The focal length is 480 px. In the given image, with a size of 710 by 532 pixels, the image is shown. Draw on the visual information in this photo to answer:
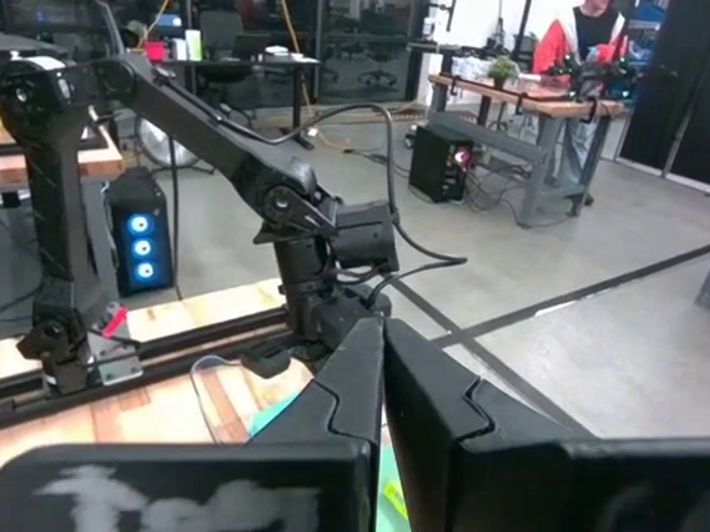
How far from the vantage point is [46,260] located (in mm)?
533

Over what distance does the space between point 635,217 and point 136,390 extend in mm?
4023

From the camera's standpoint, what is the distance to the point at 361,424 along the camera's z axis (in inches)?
2.44

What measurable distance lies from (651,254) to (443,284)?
1.595 m

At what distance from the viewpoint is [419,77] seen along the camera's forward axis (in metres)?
5.804

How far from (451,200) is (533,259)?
3.130 feet

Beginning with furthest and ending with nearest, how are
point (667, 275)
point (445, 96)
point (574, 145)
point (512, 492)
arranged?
point (445, 96)
point (574, 145)
point (667, 275)
point (512, 492)

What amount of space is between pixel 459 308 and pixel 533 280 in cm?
59.9

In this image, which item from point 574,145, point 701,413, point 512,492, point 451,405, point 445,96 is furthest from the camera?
point 445,96

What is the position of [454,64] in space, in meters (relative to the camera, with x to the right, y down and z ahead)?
(0.776, -1.571, 3.730)

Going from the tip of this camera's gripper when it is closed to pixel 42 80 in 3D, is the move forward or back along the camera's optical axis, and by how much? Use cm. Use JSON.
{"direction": "forward", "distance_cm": 30.9}

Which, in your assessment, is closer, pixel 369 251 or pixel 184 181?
pixel 369 251

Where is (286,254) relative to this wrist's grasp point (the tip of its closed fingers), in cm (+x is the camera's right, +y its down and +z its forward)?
(-8.2, -3.0, 40.2)

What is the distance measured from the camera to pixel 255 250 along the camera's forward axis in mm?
2828

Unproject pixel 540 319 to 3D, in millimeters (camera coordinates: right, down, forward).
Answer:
(928, 269, 2423)

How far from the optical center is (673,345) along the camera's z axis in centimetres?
231.7

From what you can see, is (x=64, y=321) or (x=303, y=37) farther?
(x=303, y=37)

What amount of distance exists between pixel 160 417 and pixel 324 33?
5181mm

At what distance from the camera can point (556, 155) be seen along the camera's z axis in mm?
3446

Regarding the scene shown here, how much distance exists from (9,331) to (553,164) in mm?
3350

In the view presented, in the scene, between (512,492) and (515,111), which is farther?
(515,111)

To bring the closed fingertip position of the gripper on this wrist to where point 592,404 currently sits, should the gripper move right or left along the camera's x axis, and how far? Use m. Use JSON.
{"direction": "right", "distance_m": 0.938}

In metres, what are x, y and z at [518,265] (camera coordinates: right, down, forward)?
(0.992, -0.006, 2.940)

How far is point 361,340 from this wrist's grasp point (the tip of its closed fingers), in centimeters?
1.9

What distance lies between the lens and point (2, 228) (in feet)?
7.608

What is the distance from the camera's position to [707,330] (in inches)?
96.63

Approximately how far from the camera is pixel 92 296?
57.5 centimetres
